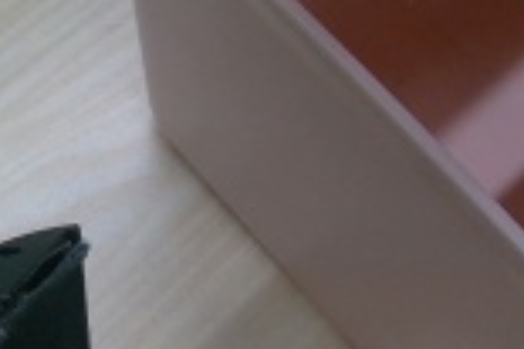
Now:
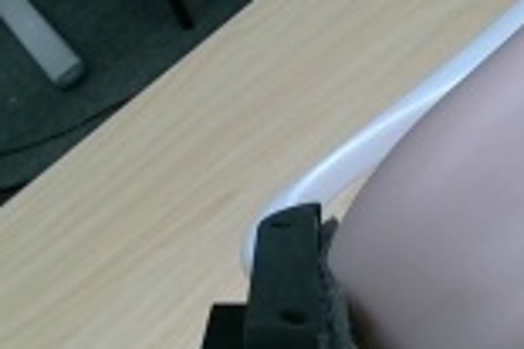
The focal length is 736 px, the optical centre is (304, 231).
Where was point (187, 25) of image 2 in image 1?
out of view
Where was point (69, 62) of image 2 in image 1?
out of view
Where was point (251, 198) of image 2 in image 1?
out of view
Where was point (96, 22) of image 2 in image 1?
out of view
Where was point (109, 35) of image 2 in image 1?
out of view
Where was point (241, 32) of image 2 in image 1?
out of view
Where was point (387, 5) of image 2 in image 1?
out of view
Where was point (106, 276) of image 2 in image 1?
out of view
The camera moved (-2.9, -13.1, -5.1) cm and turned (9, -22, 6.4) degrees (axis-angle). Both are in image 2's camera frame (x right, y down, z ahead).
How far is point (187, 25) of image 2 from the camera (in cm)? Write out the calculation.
Match in image 1: out of view, so can't triangulate
Estimated depth ~ 144.2 cm
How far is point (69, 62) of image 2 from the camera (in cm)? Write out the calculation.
Match in image 1: out of view, so can't triangulate
Estimated depth ~ 144.0 cm
